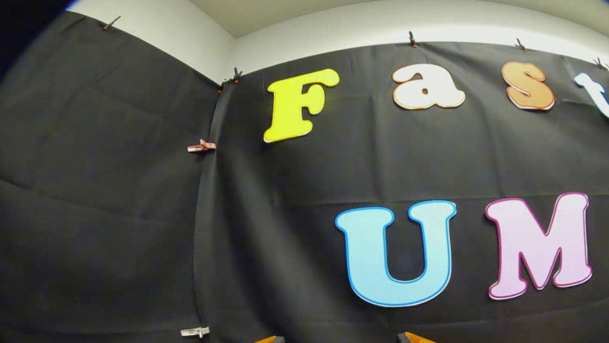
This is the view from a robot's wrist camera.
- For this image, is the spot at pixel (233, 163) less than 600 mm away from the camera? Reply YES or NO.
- NO.
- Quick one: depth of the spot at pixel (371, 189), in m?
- Along the camera's viewing axis, the spot at pixel (371, 189) is 0.71 m out.
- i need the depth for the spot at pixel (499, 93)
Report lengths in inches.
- From the lens, the spot at pixel (499, 93) is about 25 in away.
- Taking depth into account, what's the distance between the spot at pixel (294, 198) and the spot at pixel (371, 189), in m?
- The distance separating the spot at pixel (294, 198) and the spot at pixel (371, 189) is roughly 0.25 m.
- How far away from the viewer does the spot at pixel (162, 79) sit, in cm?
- In this image, the depth of the spot at pixel (162, 79) is roughly 85 cm.
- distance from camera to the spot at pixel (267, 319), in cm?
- The camera sees the spot at pixel (267, 319) at a depth of 64 cm.
